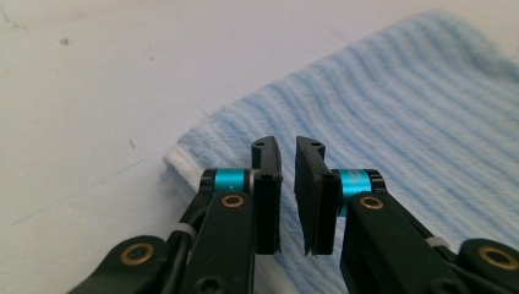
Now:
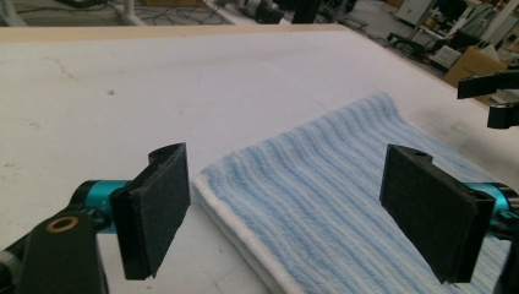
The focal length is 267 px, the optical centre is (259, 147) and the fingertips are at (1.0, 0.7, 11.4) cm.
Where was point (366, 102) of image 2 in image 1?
[411, 23]
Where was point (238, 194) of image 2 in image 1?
[228, 153]
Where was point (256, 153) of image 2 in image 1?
[257, 102]
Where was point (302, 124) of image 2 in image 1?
[317, 60]
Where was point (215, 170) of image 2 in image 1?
[198, 133]
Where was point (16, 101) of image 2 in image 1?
out of view
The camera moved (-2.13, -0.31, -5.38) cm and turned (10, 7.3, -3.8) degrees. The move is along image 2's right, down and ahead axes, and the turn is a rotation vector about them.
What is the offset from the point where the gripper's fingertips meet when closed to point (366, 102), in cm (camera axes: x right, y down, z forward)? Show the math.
Same point in image 1: (411, 23)
Lens distortion: small
Without the rotation = (411, 23) rotated by (-10, -7.3, 3.8) degrees = (367, 89)
Disparity in y = 89 - 102 = -13 px
Pixels from centre = 89 - 147 = -58 px
Depth = (focal length · move down - pixels from centre · move ahead) / disparity = (267 · (-0.31) - (-58) · (-5.38)) / (-13) = (-82.77 - 312.04) / (-13) = -394.81 / (-13) = 30.4 cm
Right of the camera = (x - centre x) · depth / focal length = (366 - 259) · 30.4 / 267 = 12.2 cm
Down from the camera = (y - centre y) · depth / focal length = (102 - 147) · 30.4 / 267 = -5.1 cm
Offset = (right, down, depth) - fingertips = (12.2, -5.1, 30.4) - (1.0, 0.7, 11.4) = (11.2, -5.8, 19.0) cm
Would closing now pinch that exact spot? no
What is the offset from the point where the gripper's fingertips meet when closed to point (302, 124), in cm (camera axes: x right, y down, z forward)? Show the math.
Same point in image 1: (317, 60)
Lens distortion: small
Without the rotation = (317, 60) rotated by (-10, -7.3, 3.8) degrees = (284, 113)
Disparity in x = 284 - 302 = -18 px
Pixels from centre = 284 - 259 = 25 px
Depth = (focal length · move right - pixels from centre · move ahead) / disparity = (267 · (-2.13) - 25 · (-5.38)) / (-18) = (-568.71 - (-134.5)) / (-18) = -434.21 / (-18) = 24.1 cm
Right of the camera = (x - centre x) · depth / focal length = (302 - 259) · 24.1 / 267 = 3.9 cm
Down from the camera = (y - centre y) · depth / focal length = (124 - 147) · 24.1 / 267 = -2.1 cm
Offset = (right, down, depth) - fingertips = (3.9, -2.1, 24.1) - (1.0, 0.7, 11.4) = (2.9, -2.8, 12.7) cm
Would closing now pinch that exact spot? no
